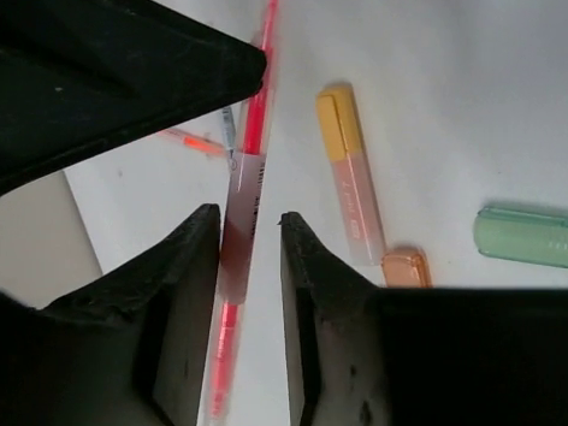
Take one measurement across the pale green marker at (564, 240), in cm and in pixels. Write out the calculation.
Real size ~ 2.3 cm
Edges: (561, 265), (567, 219)
Size in pixels = sqrt((567 - 561)**2 + (265 - 219)**2) = 46 px
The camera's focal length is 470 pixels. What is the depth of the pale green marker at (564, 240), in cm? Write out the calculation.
Depth = focal length * real size / size in pixels = 470 * 2.3 / 46 = 23.5 cm
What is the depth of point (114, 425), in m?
0.061
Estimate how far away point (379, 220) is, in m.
0.305
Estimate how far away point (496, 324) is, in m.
0.033
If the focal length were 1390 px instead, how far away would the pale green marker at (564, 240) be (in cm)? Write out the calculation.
Depth = focal length * real size / size in pixels = 1390 * 2.3 / 46 = 69.5 cm
